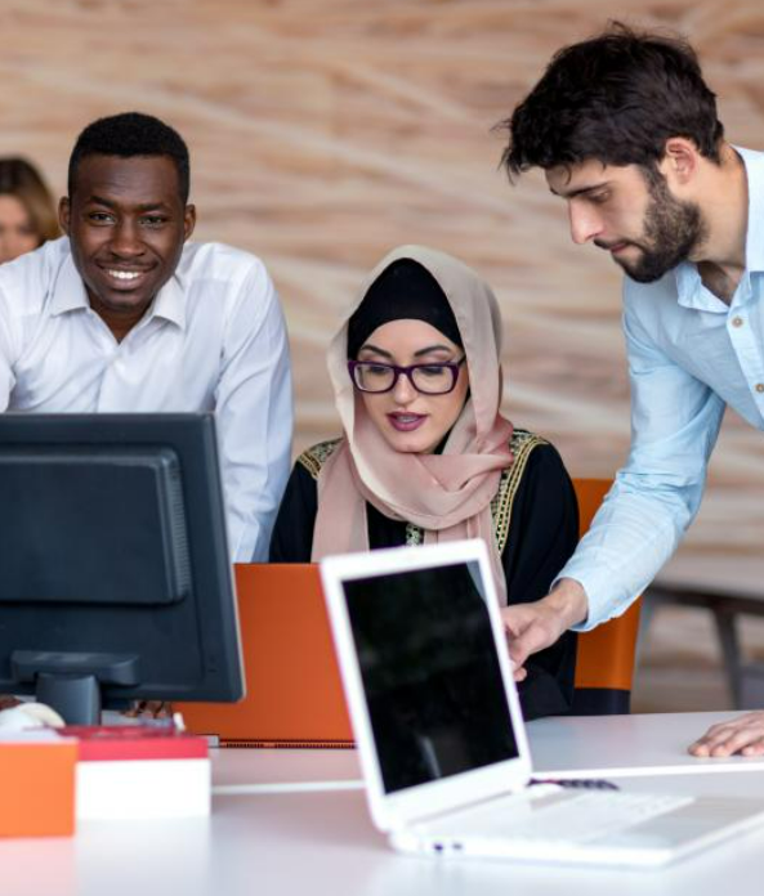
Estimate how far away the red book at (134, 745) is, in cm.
169.2
